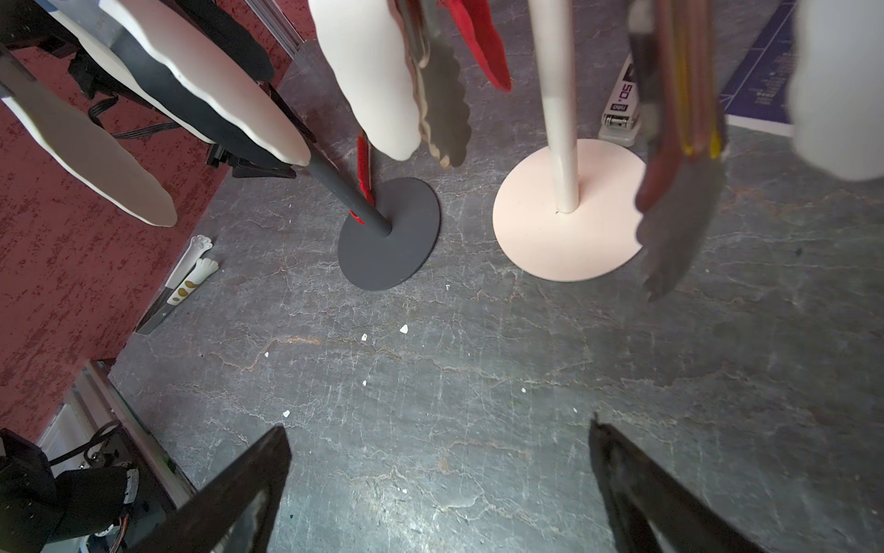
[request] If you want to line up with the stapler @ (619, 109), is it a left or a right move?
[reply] Right
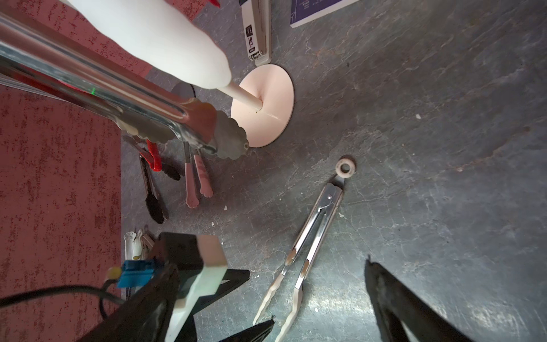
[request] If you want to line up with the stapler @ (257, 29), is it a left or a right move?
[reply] Left
